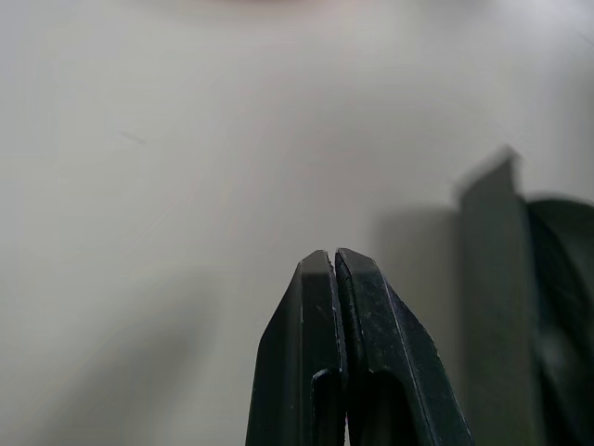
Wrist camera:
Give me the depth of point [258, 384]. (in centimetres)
around 5.9 cm
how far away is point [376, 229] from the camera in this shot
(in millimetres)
around 162 mm
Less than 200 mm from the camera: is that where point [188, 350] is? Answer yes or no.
yes
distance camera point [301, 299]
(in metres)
around 0.071 m
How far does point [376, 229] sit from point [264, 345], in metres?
around 0.107 m
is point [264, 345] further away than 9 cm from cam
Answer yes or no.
no
